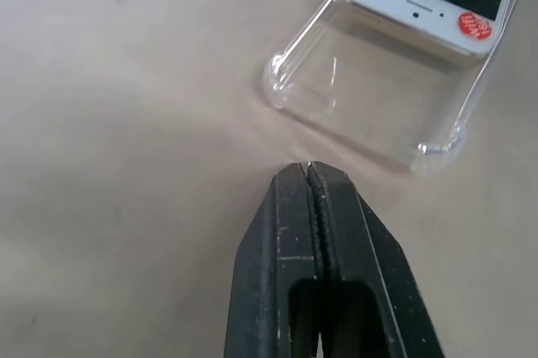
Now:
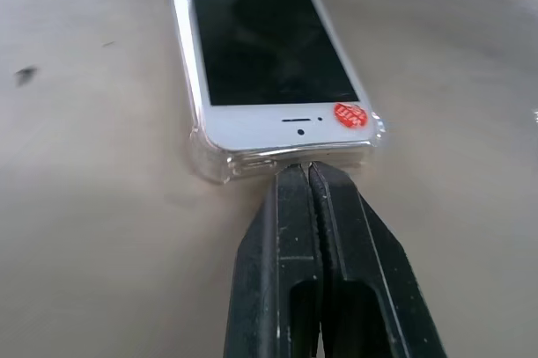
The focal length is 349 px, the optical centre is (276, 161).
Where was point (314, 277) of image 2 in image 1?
on the gripper
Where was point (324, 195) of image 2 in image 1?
on the gripper
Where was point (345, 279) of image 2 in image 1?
on the gripper
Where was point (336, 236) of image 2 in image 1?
on the gripper
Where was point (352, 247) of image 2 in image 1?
on the gripper
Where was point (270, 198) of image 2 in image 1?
on the gripper
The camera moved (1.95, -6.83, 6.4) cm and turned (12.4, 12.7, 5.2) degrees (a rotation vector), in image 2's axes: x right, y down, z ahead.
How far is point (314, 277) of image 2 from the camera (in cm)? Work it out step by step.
Match in image 1: it moves with the camera, so can't triangulate
Depth ≈ 5.7 cm
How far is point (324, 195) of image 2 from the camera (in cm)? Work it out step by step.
Match in image 1: it moves with the camera, so can't triangulate
Depth ≈ 7.4 cm
